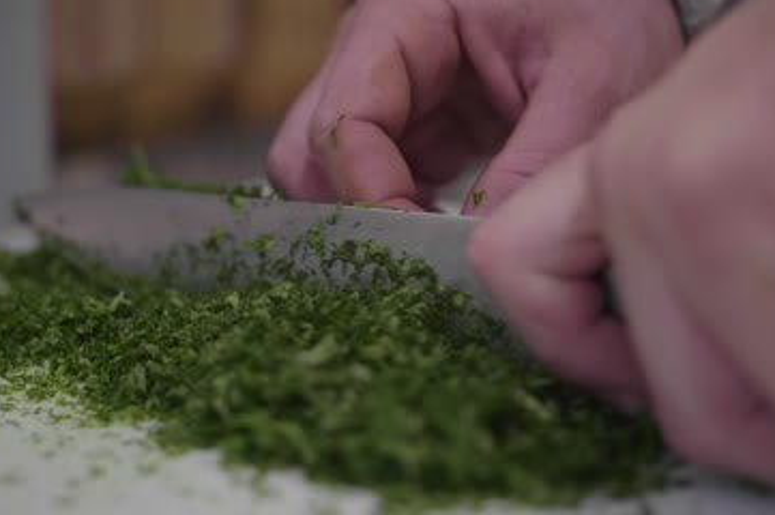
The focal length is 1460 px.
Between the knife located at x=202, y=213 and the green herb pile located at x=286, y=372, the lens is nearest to the green herb pile.
